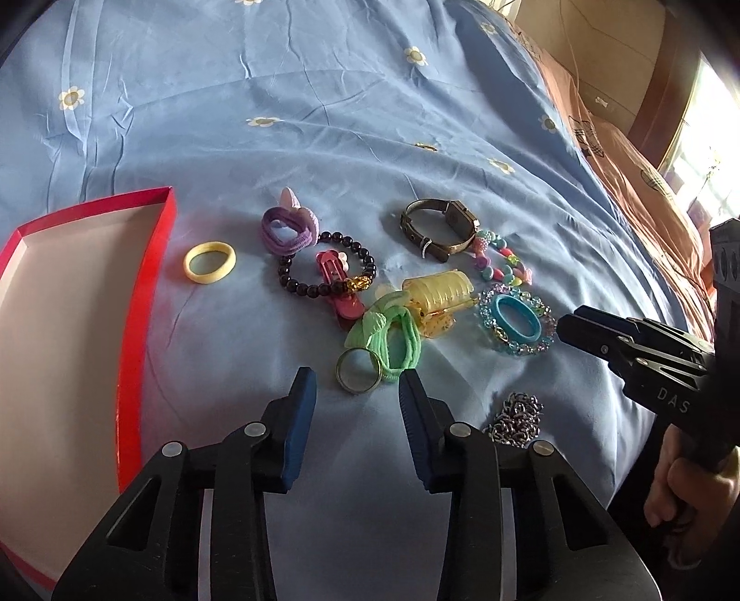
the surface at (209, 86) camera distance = 0.282m
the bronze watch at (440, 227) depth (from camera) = 0.226m
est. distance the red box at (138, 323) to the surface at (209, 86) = 0.379m
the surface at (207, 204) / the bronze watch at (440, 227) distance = 0.198m
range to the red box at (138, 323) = 0.121m
